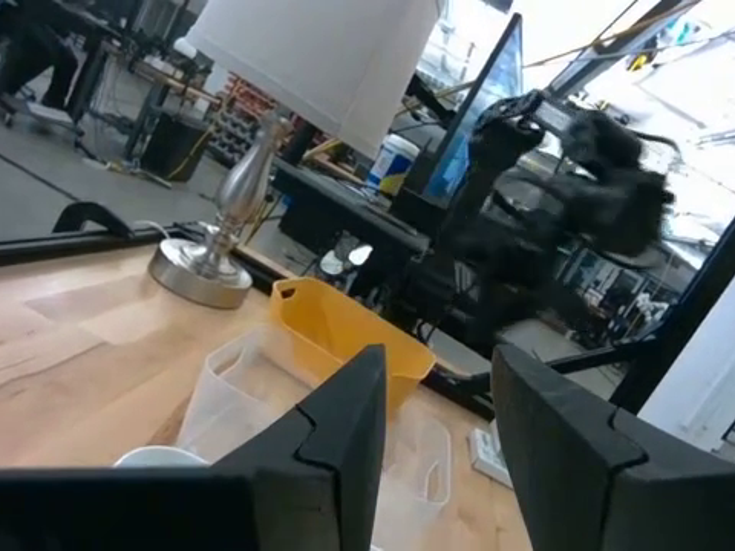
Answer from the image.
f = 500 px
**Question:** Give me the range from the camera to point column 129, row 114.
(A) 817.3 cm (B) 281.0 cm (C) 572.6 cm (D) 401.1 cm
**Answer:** (D) 401.1 cm

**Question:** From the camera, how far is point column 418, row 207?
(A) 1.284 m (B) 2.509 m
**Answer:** (A) 1.284 m

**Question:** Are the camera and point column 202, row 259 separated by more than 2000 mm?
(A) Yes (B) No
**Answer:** (B) No

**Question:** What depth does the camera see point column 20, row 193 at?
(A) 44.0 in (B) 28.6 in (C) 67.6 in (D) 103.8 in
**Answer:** (D) 103.8 in

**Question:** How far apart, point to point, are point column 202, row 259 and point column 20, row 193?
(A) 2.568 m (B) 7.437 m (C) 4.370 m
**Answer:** (A) 2.568 m

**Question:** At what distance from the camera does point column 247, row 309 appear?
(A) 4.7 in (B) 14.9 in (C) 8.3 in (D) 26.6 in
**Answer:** (D) 26.6 in

